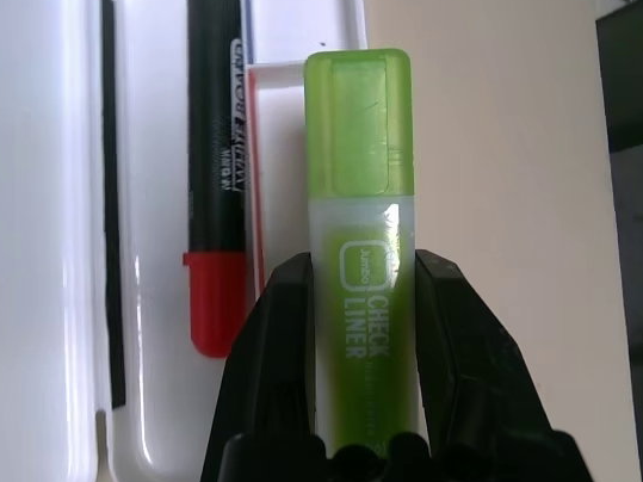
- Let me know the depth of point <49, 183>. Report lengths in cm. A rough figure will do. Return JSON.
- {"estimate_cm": 15}
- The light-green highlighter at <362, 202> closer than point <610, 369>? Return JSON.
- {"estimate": true}
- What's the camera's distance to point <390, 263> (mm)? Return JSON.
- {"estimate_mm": 108}
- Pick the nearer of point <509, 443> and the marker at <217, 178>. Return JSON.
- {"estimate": "point <509, 443>"}
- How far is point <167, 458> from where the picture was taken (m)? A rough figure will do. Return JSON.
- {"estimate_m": 0.16}
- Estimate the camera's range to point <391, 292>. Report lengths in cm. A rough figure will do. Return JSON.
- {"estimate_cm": 11}
